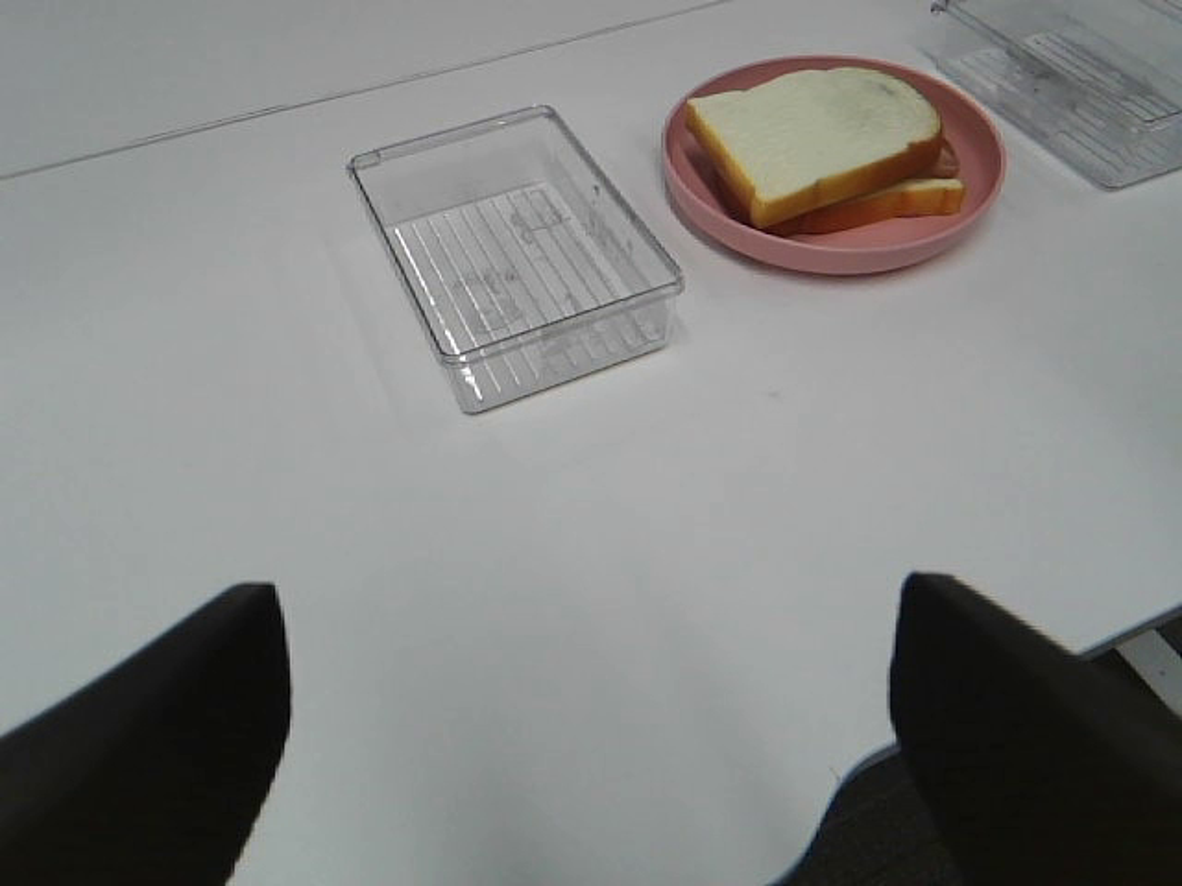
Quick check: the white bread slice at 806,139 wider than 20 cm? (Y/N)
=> N.
